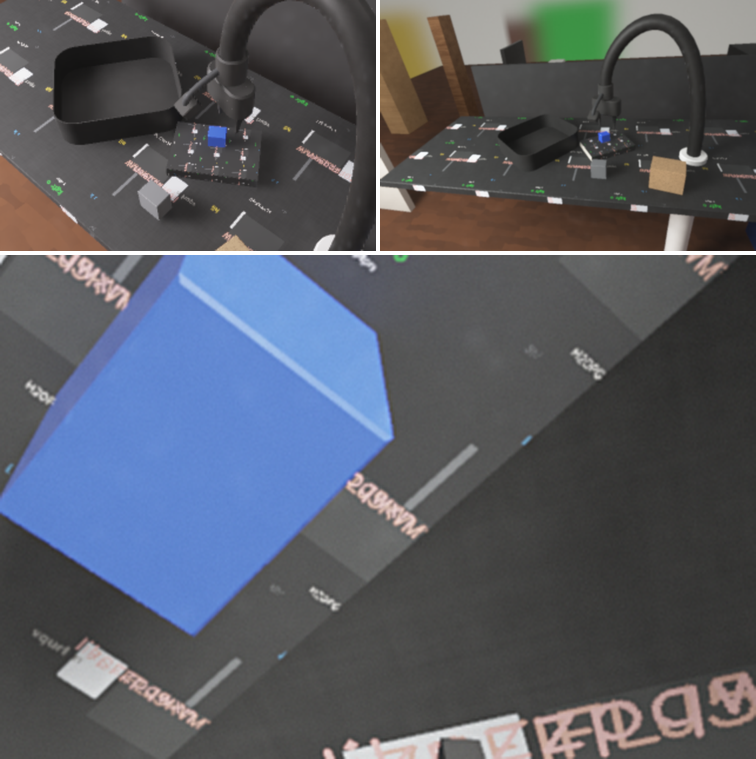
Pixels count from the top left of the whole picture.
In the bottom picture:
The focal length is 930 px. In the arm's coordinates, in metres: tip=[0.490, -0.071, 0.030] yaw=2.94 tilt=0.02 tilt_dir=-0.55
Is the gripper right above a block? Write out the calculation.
Block: at (203, 425)
Going straight down, the gripper lands at: (212, 518)
Offset right in the image ≈ 0.001 m
Offset up in the image ≈ 0.033 m
Image right, in the arm's axes = (cos(yaw), sin(yaw)) = (cos(2.94), sin(2.94)) = (-0.980, 0.200)
Image up, in the arm's axes = (-sin(yaw), cos(yaw)) = (-0.200, -0.980)
Move = offset right × image right + offset up × image up = 0.001 × (-0.980, 0.200) + 0.033 × (-0.200, -0.980) = (-0.008, -0.032) m
Goal = tip + move = (0.490, -0.071) + (-0.008, -0.032) = (0.482, -0.103) m
Distance to move = √((-0.008)² + (-0.032)²) = 0.033 m
Lined up (within 0.02 m)? 0.033 ≥ 0.02, so no
